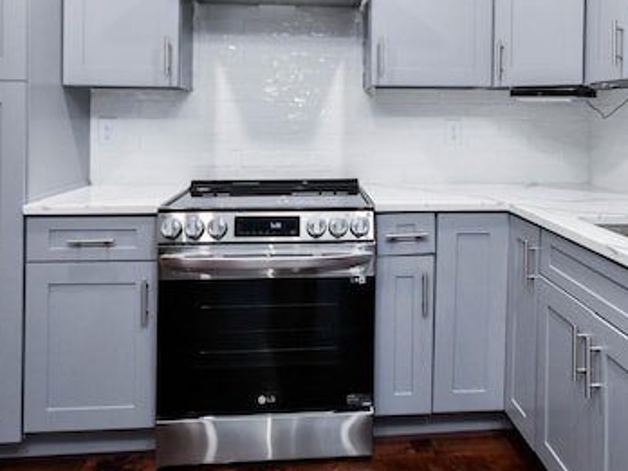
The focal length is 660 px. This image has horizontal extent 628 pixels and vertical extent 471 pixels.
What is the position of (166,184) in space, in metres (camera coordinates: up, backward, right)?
(0.23, -3.05, -0.67)

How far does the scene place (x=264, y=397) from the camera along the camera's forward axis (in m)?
2.44

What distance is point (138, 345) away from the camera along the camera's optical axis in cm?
245

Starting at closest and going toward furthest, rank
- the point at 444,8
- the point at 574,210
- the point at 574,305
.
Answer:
the point at 574,305, the point at 574,210, the point at 444,8

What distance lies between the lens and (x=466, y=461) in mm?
2427

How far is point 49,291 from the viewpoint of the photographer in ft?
7.90

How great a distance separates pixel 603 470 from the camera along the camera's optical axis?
1.67 m

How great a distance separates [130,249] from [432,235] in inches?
43.7

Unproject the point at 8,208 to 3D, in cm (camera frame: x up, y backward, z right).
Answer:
(10, -236, -106)

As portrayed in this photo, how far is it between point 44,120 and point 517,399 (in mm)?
2045

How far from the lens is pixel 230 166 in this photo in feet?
10.1

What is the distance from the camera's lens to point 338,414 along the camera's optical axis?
2448 mm

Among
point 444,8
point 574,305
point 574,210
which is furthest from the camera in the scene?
point 444,8

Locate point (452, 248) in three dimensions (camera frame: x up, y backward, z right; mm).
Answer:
(-47, -2498, 534)

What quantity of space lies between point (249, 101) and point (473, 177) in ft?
3.71

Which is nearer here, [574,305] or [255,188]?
[574,305]

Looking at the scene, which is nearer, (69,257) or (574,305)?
(574,305)

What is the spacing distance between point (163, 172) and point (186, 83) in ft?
1.42

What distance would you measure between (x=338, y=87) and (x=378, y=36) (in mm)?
429

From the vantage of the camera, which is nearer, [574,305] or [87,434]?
[574,305]

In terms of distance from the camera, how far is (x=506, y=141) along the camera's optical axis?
10.2 feet

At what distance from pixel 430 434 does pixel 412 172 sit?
1.20 meters

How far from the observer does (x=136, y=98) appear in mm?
3020
